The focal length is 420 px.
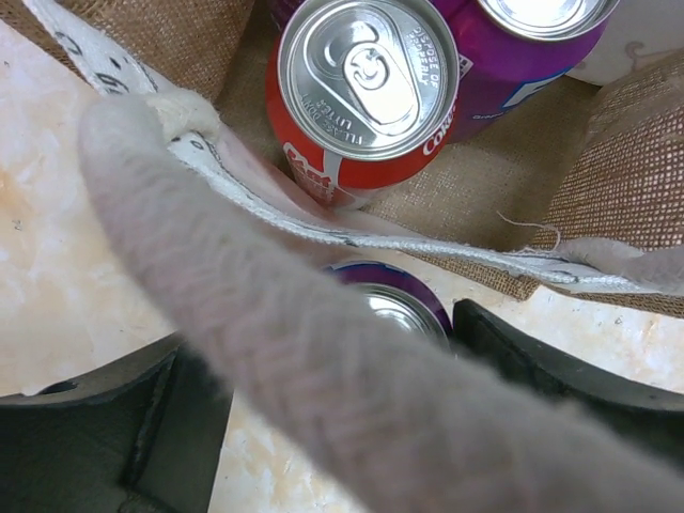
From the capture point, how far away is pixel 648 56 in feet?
0.62

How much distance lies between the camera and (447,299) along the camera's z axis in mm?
245

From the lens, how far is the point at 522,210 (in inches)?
9.67

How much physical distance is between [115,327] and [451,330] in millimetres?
194

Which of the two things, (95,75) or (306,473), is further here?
(306,473)

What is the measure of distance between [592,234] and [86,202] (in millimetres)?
252

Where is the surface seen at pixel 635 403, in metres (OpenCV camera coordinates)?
(0.042, 0.021, 0.060)

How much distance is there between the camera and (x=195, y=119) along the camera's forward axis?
10.1cm

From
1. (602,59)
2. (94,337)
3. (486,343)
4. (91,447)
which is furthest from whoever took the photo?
(94,337)

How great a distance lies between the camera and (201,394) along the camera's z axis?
0.350ft

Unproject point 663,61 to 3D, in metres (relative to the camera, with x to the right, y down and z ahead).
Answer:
(0.138, -0.086, 0.181)

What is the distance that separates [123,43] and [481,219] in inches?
7.64

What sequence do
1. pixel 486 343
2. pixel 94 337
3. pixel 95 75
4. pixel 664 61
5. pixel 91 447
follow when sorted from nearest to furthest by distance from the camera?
pixel 91 447 < pixel 95 75 < pixel 486 343 < pixel 664 61 < pixel 94 337

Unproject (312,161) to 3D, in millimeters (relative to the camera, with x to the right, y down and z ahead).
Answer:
(-11, -30, 132)

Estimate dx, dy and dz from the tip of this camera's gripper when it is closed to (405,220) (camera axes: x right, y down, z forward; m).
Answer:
(0.032, -0.040, 0.091)

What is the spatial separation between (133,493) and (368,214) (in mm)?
182

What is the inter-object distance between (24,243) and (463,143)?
253 mm

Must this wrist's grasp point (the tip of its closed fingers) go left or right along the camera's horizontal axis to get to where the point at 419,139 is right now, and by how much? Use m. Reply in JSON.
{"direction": "right", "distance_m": 0.021}

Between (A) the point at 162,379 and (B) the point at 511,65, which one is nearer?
(A) the point at 162,379

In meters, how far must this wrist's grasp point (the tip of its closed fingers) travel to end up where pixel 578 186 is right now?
0.12

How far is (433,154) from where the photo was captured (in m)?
0.14

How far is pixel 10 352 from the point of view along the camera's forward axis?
0.751 feet

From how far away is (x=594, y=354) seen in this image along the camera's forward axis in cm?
25.2

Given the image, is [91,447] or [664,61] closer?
[91,447]

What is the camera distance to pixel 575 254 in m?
0.12

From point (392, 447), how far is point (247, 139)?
0.692 feet

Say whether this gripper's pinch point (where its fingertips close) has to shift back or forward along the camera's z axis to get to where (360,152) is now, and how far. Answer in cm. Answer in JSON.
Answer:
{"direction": "back", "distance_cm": 2.6}
